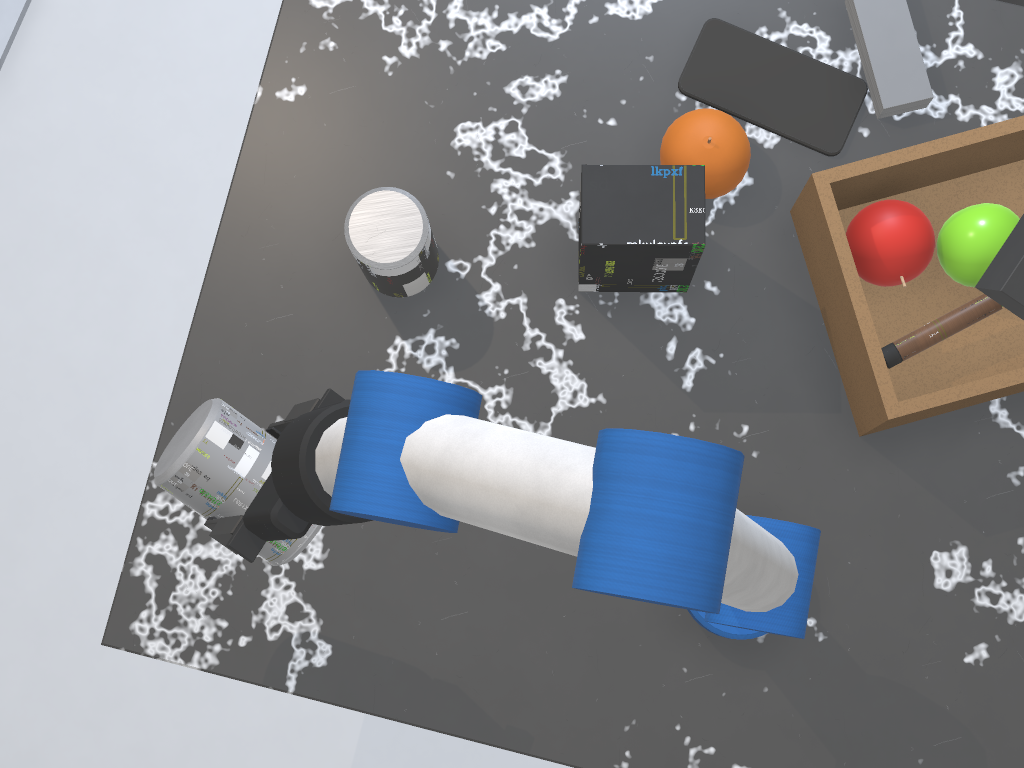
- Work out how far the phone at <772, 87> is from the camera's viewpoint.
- ~1.39 m
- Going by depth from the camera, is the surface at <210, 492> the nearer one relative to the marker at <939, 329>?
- yes
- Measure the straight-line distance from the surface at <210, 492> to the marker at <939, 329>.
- ~0.60 m
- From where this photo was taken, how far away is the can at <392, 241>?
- ~1.26 m
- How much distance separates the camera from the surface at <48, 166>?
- ~2.17 m
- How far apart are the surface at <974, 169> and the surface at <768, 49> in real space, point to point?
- ~0.20 m
